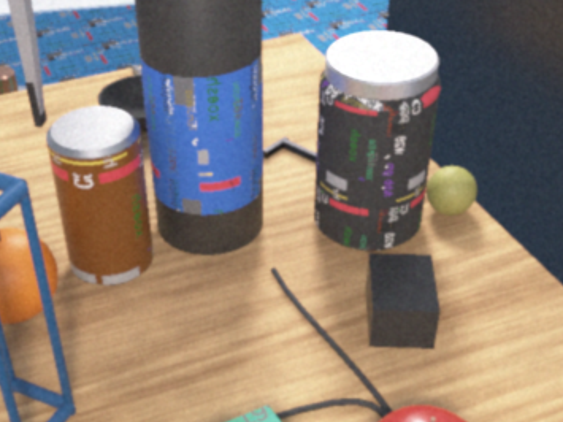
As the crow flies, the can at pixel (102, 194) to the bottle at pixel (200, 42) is 124 millimeters.
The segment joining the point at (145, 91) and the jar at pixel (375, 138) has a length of 168 millimeters.
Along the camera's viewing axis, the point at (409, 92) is 623 millimeters out.
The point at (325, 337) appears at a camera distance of 620 millimeters.
